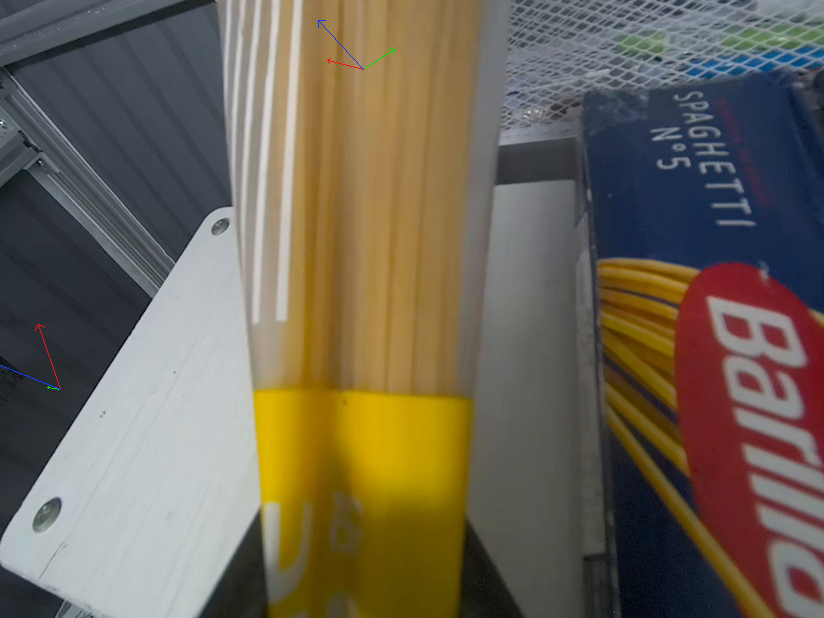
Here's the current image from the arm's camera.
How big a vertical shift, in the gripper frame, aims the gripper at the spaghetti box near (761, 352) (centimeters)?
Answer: 2.8 cm up
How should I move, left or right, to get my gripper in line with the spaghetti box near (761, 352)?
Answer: Right
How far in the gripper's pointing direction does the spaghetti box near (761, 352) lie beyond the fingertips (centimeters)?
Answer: 1.4 cm
